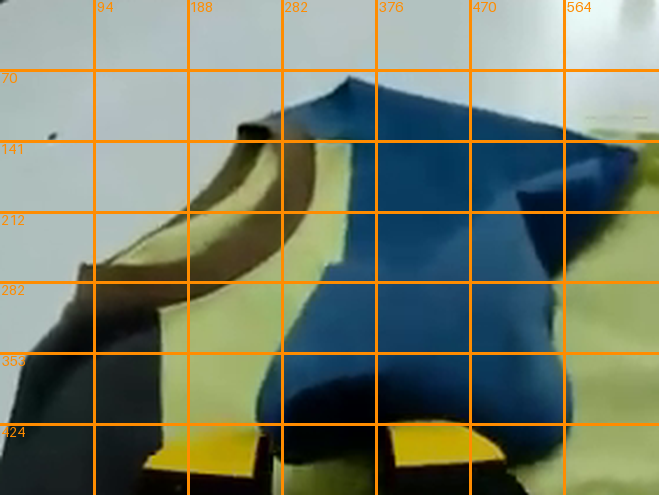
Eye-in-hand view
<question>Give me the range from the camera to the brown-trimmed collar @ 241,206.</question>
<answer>224 mm.</answer>
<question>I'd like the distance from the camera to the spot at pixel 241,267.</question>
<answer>202 mm.</answer>
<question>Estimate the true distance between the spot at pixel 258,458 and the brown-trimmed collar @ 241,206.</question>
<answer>149 mm.</answer>
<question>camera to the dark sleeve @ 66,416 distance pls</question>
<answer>154 mm.</answer>
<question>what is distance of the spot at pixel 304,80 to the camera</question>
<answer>323 mm.</answer>
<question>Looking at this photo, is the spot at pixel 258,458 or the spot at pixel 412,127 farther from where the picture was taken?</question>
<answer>The spot at pixel 412,127.</answer>
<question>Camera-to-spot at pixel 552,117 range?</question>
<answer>272 mm.</answer>
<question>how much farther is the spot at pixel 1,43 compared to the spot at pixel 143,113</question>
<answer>173 mm.</answer>
